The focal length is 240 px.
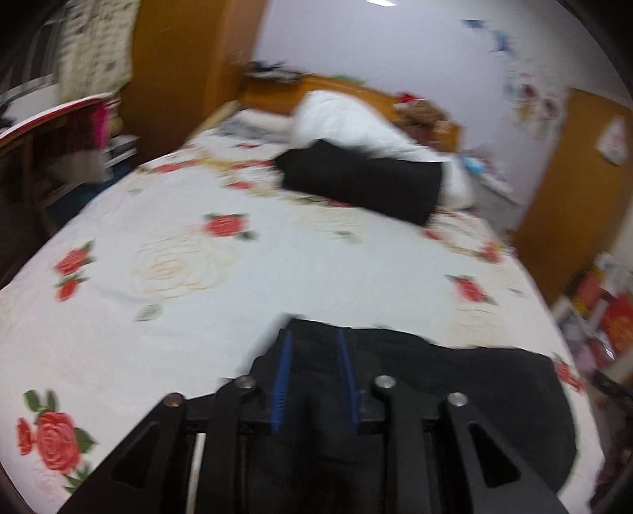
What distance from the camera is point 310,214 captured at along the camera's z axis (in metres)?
0.575

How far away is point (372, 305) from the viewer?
0.389 metres

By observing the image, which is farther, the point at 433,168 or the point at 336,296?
the point at 433,168

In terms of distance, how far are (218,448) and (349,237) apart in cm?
51.6

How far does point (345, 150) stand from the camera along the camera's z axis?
706 mm

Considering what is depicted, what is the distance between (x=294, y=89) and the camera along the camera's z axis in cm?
117.9

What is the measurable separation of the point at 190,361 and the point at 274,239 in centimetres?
28.6

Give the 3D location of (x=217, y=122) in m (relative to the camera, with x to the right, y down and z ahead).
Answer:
(-0.487, -0.756, 0.999)

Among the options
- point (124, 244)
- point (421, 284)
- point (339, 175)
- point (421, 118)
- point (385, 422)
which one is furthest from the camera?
point (421, 118)

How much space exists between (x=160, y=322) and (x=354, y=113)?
1.032m

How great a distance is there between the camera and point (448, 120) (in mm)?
1081

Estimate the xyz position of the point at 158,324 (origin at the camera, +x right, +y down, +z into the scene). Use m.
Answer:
(-0.202, 0.070, 0.268)

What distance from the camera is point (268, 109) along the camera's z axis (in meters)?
1.216

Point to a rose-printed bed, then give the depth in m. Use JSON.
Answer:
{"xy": [277, 269], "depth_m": 0.402}

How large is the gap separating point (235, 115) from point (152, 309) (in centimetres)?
120.2

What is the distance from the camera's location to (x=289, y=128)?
1.052 metres

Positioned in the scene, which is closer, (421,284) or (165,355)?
(165,355)

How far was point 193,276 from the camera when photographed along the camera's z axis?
0.348m
